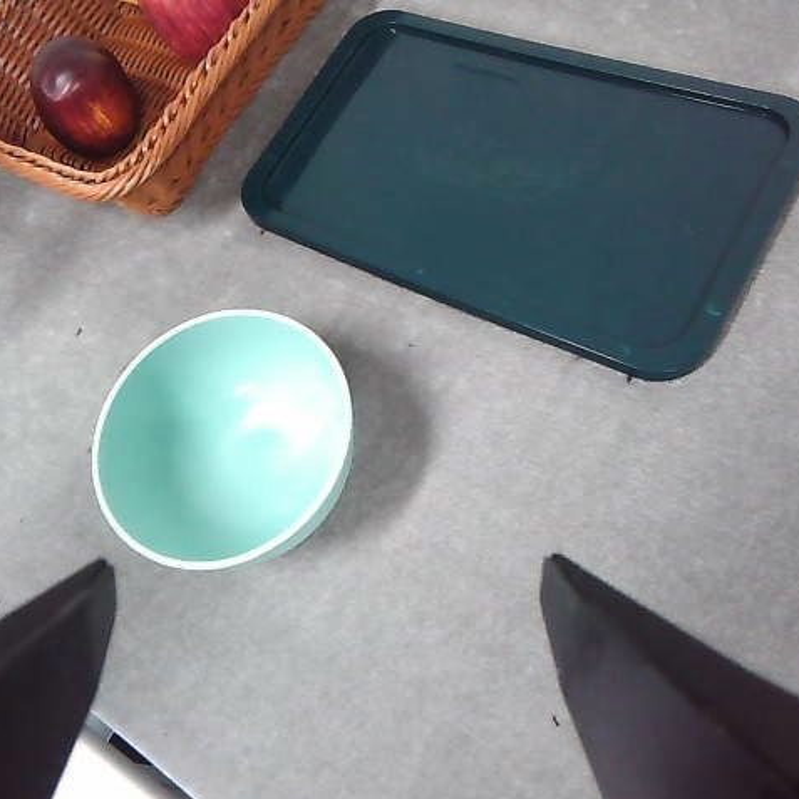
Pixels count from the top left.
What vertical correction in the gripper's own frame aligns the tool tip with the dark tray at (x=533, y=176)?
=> Up 1.5 in.
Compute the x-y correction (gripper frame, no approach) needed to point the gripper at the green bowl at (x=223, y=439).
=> Left 2.1 in, then down 3.3 in.
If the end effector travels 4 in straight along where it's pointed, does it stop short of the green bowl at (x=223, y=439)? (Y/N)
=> Y.
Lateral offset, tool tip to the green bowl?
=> Left 2.1 in.
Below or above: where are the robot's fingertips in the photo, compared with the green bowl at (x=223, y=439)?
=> Below.
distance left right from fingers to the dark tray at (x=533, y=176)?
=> Right 4.2 in.
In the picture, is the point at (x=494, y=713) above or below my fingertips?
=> Below.
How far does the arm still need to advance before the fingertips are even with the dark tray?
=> 12.1 in.
